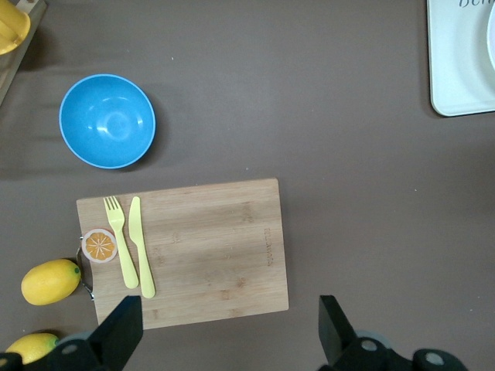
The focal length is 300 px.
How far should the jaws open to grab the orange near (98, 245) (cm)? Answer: About 5.6 centimeters
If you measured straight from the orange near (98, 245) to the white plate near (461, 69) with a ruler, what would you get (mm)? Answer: About 683 millimeters
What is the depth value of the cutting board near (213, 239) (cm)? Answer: About 50.4 centimeters
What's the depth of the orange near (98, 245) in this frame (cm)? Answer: About 48.5 centimeters
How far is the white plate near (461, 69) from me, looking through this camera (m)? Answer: About 0.515 meters
